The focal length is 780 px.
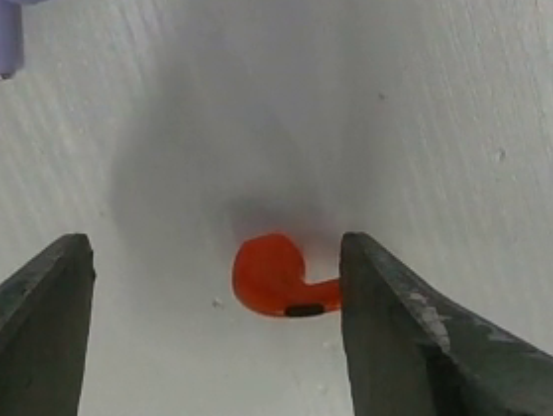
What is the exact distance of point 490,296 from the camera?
16.2cm

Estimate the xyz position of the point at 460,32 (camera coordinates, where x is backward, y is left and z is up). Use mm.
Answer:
(-140, -33, 32)

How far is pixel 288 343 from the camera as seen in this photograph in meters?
0.17

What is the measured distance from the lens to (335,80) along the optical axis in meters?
0.15

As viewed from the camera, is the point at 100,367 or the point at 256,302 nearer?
the point at 256,302

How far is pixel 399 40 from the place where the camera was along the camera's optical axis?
141 millimetres

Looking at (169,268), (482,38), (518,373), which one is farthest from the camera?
(169,268)

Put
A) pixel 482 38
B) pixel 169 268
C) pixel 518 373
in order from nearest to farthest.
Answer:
1. pixel 518 373
2. pixel 482 38
3. pixel 169 268

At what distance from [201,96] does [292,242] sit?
3.6 cm

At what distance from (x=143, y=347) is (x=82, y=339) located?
38 mm

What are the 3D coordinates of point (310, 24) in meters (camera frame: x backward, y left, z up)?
(-0.141, -0.006, 0.034)

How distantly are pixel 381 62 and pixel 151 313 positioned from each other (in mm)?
75

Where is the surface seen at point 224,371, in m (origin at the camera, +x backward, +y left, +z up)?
(-0.178, 0.012, -0.037)

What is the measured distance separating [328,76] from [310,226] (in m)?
0.03

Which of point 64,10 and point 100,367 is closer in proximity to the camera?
point 64,10

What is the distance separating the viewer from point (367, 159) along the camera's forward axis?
0.15 metres

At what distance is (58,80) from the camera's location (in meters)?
0.15

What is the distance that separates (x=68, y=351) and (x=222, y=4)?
6.7 centimetres

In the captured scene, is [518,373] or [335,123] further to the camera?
[335,123]

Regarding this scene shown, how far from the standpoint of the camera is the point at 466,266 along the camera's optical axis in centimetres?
16.0

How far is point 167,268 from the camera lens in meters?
0.17

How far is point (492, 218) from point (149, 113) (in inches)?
2.77

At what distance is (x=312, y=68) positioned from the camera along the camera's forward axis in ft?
0.48
